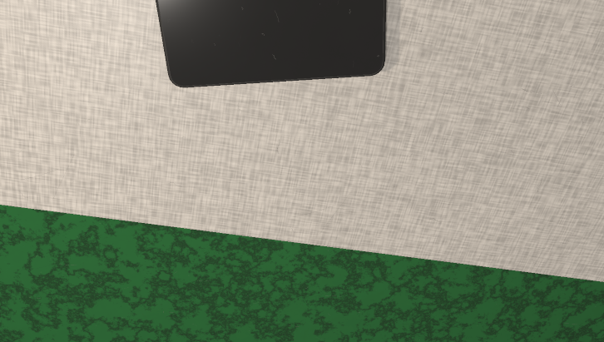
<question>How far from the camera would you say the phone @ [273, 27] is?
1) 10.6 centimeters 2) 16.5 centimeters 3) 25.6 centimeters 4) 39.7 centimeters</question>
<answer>4</answer>
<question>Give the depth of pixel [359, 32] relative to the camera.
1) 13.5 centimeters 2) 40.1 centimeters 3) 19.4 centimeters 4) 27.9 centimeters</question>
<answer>2</answer>
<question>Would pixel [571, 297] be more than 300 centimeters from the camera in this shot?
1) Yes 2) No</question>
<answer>2</answer>
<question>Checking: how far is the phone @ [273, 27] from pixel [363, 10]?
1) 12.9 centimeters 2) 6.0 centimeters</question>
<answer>2</answer>
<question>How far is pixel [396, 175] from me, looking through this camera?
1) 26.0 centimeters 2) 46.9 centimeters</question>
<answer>2</answer>
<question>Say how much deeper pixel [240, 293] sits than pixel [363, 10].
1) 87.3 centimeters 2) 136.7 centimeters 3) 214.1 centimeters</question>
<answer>2</answer>
